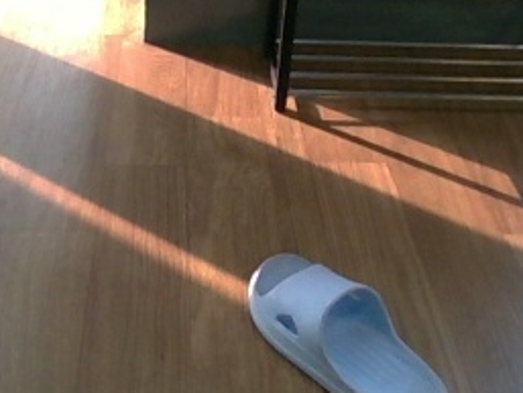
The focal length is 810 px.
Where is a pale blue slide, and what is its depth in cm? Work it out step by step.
Position in the image: (322, 320)
Endpoints: (322, 384), (384, 308)
Apparent size = sqrt((384 - 322)^2 + (384 - 308)^2) = 98 px
Real size ≈ 9.4 cm
Depth = focal length * real size / apparent size = 810 * 9.4 / 98 = 77.7 cm
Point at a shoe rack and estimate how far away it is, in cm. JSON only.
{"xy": [318, 68], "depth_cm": 125.5}
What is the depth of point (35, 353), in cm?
75.8
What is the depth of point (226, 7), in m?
1.293
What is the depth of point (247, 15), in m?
1.298
